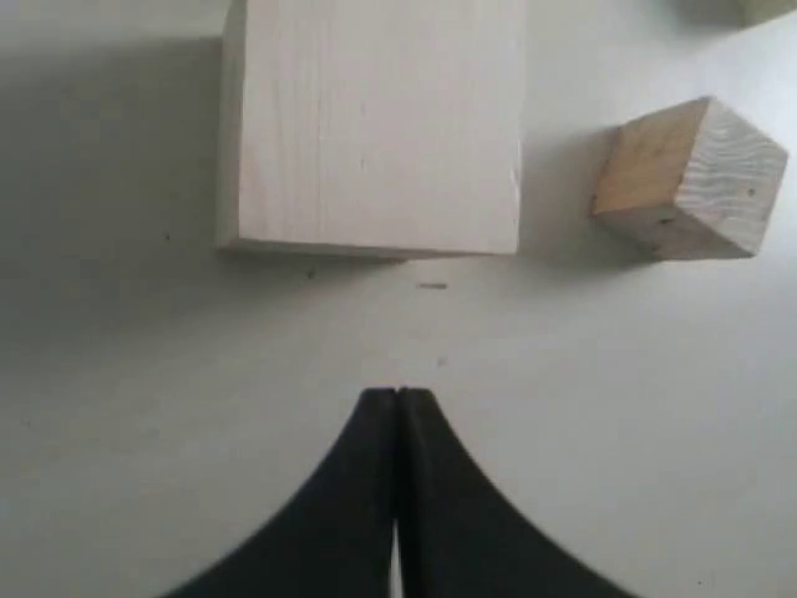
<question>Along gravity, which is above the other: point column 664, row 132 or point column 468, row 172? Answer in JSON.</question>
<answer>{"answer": "point column 468, row 172"}</answer>
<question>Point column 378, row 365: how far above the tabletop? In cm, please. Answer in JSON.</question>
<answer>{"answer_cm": 0.0}</answer>
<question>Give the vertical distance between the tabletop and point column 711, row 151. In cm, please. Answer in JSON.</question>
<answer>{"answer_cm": 4.9}</answer>
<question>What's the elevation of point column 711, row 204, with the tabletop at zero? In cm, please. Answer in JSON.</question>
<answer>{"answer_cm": 4.9}</answer>
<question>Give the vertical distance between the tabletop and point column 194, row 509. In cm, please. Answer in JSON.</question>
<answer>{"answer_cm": 0.0}</answer>
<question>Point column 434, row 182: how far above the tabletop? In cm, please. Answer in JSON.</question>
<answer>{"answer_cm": 9.1}</answer>
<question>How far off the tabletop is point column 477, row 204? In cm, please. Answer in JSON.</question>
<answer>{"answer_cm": 9.1}</answer>
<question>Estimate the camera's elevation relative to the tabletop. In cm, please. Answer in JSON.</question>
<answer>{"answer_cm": 23.1}</answer>
